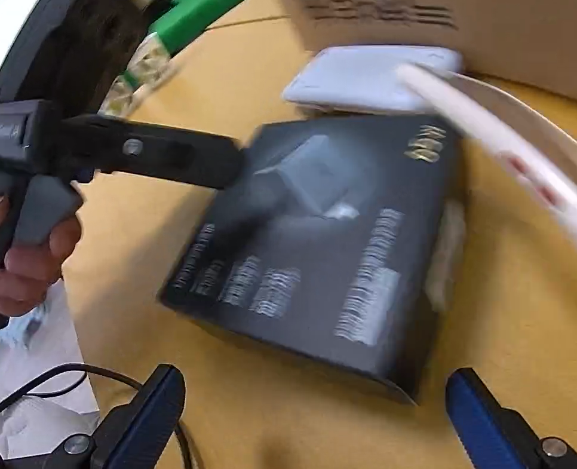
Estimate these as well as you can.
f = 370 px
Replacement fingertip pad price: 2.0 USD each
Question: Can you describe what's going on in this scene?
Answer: A dark box with printed text sits on a yellowish-brown surface, with black gripper parts around the edges of the view and someone's fingers visible at the left. Behind it are a pale rounded object, a long whitish item and part of a cardboard-coloured box. Much of the picture is a little blurry.

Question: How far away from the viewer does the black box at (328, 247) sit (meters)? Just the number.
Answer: 0.127

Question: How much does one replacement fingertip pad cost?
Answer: 2.0 USD

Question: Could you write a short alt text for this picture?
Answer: A gripper held over a tabletop reaches toward a dark printed box among other items.

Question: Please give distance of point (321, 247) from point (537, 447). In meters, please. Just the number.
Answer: 0.094

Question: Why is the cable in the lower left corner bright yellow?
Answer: It isn't yellow; that cable is black.

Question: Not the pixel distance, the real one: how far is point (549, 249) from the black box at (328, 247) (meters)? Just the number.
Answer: 0.094

